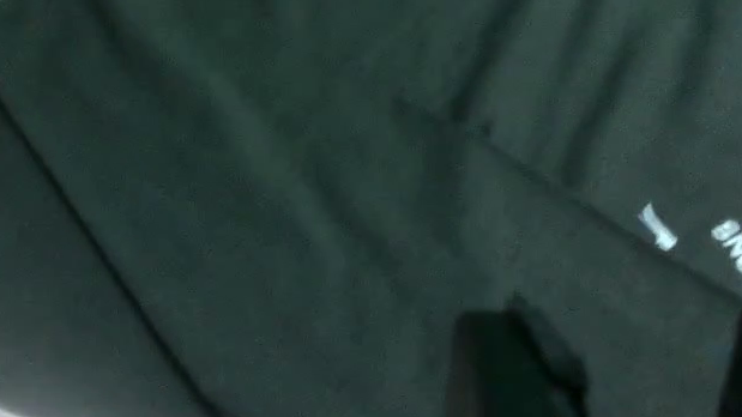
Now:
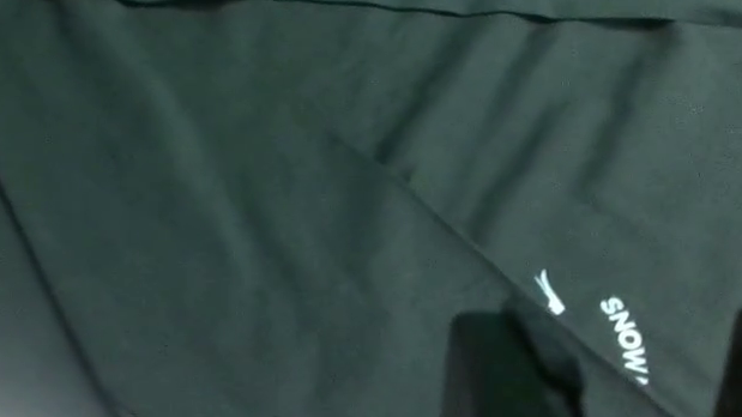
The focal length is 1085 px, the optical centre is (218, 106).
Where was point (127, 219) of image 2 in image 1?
[205, 222]
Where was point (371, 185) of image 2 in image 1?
[449, 146]
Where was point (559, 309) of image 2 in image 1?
[669, 244]
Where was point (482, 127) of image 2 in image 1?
[558, 66]
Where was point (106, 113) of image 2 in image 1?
[167, 118]
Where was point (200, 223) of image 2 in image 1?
[279, 214]
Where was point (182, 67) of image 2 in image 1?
[238, 58]
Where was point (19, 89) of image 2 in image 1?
[79, 108]
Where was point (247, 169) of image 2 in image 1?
[319, 151]
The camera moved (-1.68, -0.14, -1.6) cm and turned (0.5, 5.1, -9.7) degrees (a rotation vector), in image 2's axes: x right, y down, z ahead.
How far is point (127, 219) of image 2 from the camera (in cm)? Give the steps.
Match in image 1: (205, 222)
Lens distortion: small
Corrected for the turn = (205, 222) rotated by (-0.5, -5.1, 9.7) degrees = (88, 220)
Shift in x = 88 - 127 = -39 px
Pixels from centre = 88 - 218 = -130 px
Depth = (focal length × move right - pixels from centre × move ahead) / shift = (1085 × (-1.68) - (-130) × (-1.6)) / (-39) = (-1822.8 - 208) / (-39) = -2030.8 / (-39) = 52.1 cm
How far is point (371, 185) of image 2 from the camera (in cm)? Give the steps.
Match in image 1: (449, 146)
Lens distortion: small
Corrected for the turn = (449, 146) rotated by (-0.5, -5.1, 9.7) degrees = (340, 185)
Shift in x = 340 - 371 = -31 px
Pixels from centre = 340 - 218 = 122 px
Depth = (focal length × move right - pixels from centre × move ahead) / shift = (1085 × (-1.68) - 122 × (-1.6)) / (-31) = (-1822.8 - (-195.2)) / (-31) = -1627.6 / (-31) = 52.5 cm
